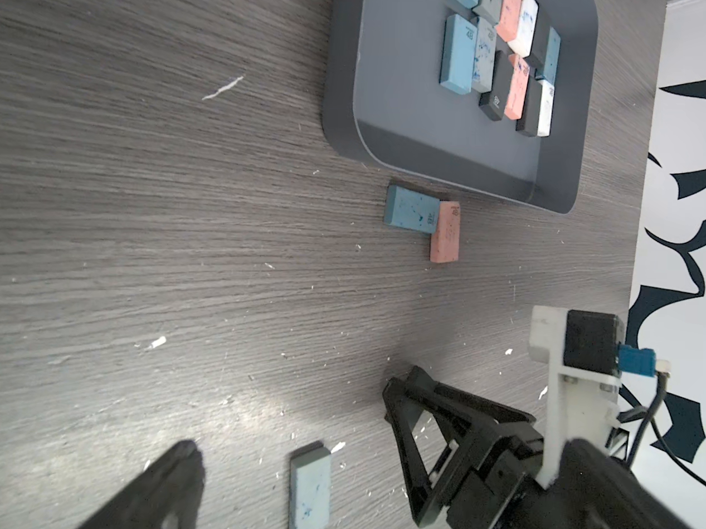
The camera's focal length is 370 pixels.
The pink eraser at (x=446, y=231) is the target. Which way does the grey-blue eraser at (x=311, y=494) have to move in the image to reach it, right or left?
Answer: right
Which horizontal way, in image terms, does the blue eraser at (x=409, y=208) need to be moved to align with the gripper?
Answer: left
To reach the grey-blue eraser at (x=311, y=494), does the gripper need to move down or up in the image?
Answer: down
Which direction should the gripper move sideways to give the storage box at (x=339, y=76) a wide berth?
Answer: right
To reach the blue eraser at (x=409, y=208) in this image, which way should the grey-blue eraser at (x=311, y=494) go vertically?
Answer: up
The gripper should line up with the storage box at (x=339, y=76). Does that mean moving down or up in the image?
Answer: up
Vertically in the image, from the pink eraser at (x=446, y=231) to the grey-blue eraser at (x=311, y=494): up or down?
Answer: down
